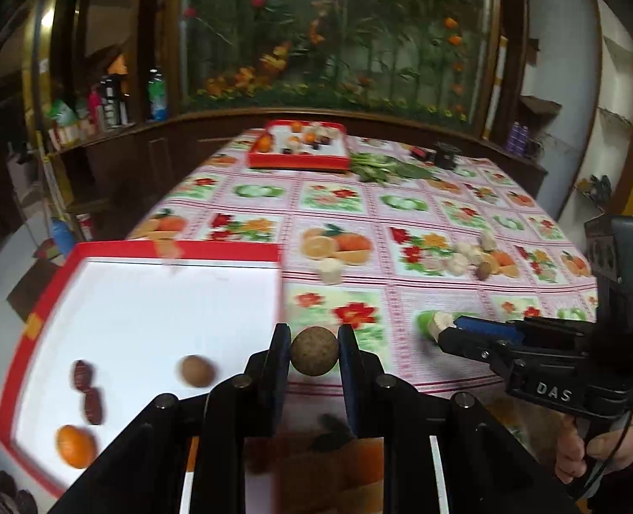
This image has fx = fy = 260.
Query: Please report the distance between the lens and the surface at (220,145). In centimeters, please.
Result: Roughly 125 cm.
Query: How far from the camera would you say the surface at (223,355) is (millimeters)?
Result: Looks like 178 mm.
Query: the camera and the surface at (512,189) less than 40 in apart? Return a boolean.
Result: true
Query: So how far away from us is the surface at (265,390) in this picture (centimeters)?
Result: It's about 8 cm away.
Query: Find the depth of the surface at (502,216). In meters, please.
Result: About 0.43 m from the camera.
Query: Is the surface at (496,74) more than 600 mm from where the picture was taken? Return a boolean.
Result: true
